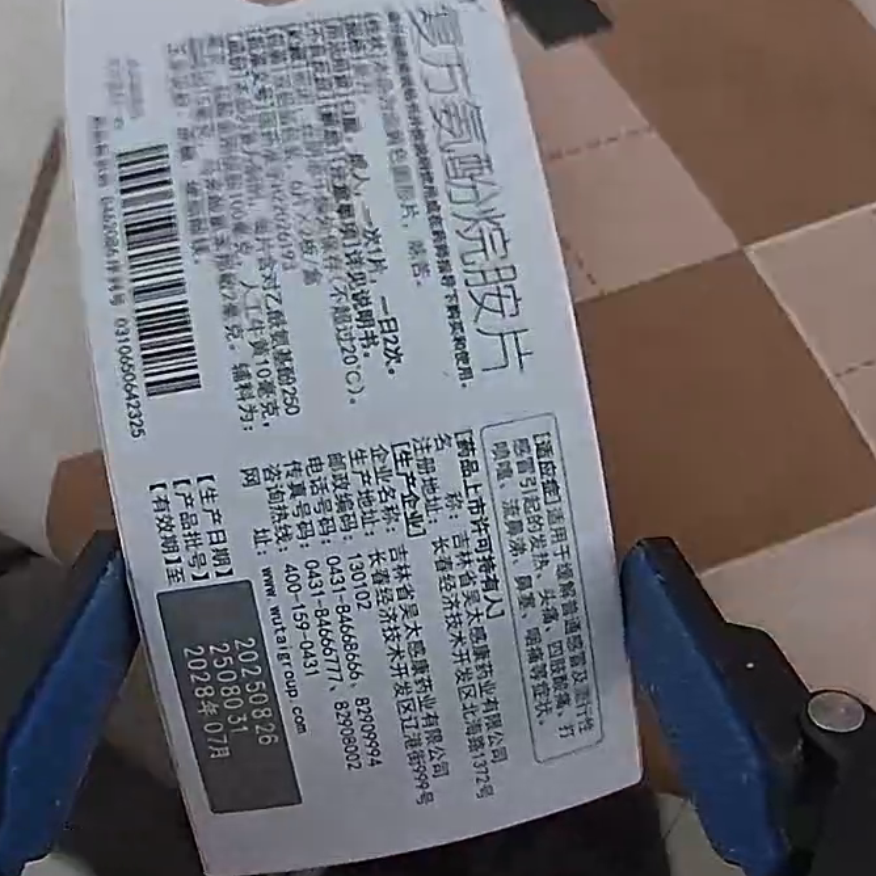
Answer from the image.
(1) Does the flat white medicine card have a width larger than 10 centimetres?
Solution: No
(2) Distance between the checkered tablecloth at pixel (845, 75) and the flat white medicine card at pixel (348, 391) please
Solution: It comes to 11.2 centimetres.
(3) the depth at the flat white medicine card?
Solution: About 11.1 centimetres.
